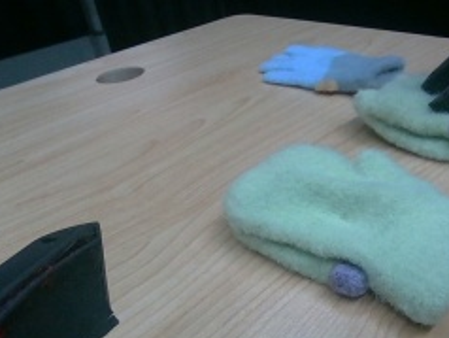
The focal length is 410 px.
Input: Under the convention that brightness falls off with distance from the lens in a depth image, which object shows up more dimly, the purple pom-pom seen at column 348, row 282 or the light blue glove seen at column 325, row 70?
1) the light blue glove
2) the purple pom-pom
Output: 1
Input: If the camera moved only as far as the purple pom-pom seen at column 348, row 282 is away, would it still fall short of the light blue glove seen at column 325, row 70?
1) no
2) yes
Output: 2
